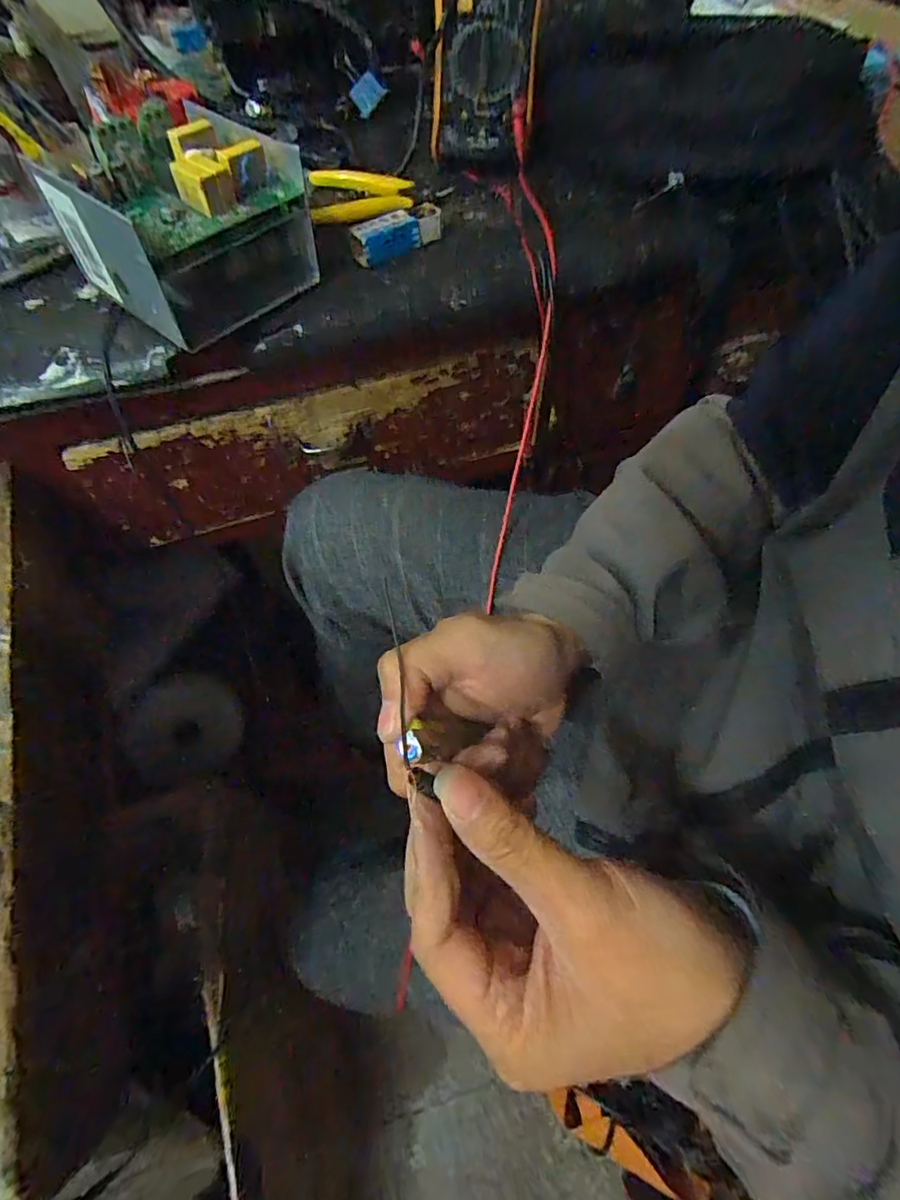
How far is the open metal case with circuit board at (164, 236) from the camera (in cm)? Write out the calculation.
Opposite edges: (73, 257), (305, 176)
Actual span ≈ 15.3 cm
Apparent span = √((305 − 73)² + (257 − 176)²) = 246 px
Focal length ≈ 520 px
Distance = focal length × actual span / apparent span = 520 × 15.3 / 246 = 32.3 cm
